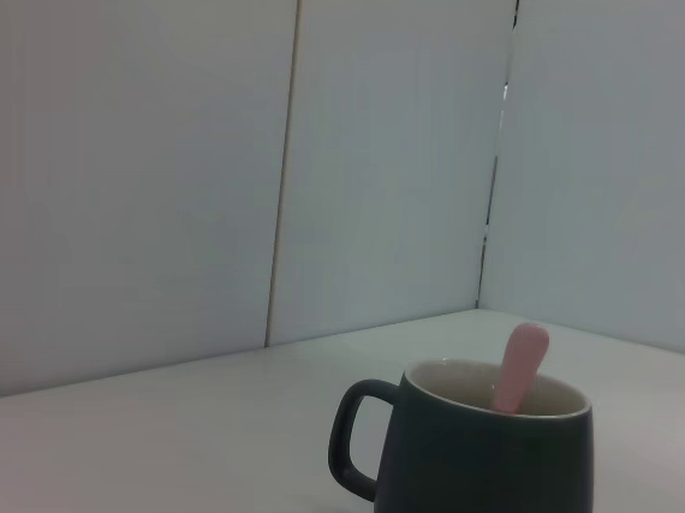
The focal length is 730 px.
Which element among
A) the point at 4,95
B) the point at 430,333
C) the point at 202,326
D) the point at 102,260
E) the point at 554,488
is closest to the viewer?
the point at 554,488

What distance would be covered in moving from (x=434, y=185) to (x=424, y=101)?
0.330 ft

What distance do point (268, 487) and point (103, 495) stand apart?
0.280 feet

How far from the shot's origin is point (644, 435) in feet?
1.791

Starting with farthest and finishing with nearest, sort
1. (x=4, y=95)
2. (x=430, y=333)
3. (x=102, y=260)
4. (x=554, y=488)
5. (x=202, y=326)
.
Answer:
(x=430, y=333), (x=202, y=326), (x=102, y=260), (x=4, y=95), (x=554, y=488)

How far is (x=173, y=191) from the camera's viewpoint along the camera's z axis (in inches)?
22.13

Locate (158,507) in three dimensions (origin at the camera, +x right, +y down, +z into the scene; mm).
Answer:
(-92, 125, 367)

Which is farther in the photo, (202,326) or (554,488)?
(202,326)

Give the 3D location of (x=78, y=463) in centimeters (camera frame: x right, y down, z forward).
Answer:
(-14.7, 11.5, 40.8)

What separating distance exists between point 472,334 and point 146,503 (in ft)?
1.698

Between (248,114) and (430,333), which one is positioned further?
(430,333)

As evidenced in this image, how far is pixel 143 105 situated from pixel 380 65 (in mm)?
282

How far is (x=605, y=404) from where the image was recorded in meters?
0.616

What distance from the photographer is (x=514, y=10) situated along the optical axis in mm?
930

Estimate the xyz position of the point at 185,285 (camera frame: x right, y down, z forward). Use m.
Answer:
(-0.127, 0.023, 0.589)

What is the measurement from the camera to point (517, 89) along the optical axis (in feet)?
3.099

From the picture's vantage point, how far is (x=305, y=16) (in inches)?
25.04

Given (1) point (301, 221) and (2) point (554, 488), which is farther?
(1) point (301, 221)

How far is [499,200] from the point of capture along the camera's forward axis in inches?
38.02

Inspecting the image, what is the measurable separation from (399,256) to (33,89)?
0.451m

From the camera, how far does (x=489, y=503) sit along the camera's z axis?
0.289 meters

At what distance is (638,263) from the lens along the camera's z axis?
858 mm

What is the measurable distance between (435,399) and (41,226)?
0.319 metres
